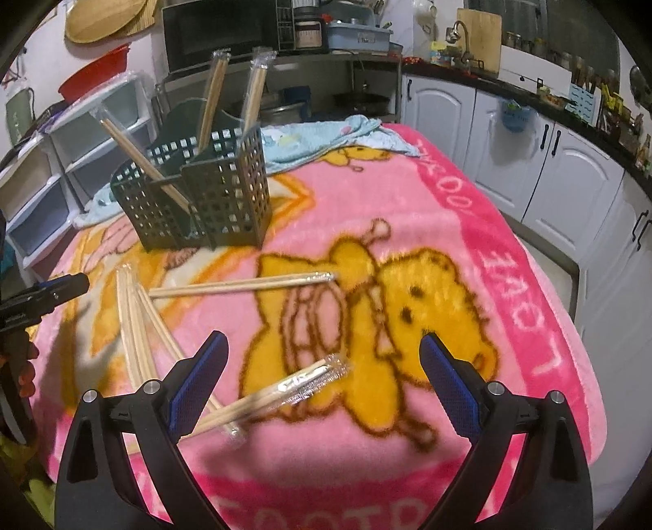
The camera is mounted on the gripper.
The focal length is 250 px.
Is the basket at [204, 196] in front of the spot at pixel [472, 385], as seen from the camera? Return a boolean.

false

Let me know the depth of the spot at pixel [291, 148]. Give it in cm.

40.6 centimeters

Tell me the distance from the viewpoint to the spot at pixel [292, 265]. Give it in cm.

24.4 centimeters

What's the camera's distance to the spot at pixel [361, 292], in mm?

218 millimeters

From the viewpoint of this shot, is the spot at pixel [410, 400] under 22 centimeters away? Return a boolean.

true

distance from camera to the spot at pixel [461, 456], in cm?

11.4 centimeters

